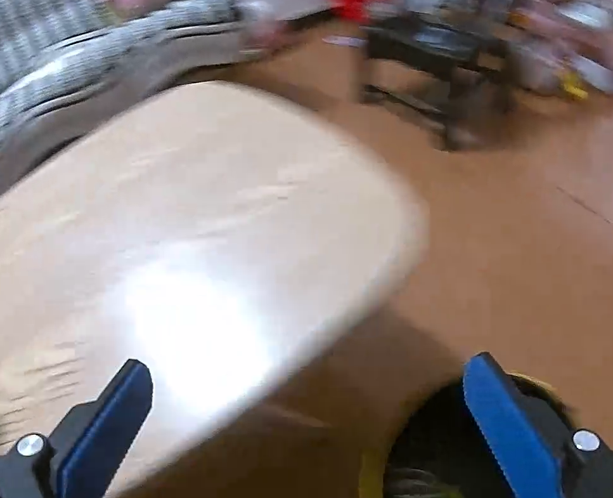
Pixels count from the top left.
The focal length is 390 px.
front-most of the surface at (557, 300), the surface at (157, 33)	the surface at (557, 300)
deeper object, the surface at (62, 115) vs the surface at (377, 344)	the surface at (62, 115)
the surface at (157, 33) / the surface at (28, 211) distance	0.69 m
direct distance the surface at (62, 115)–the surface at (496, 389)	1.07 m
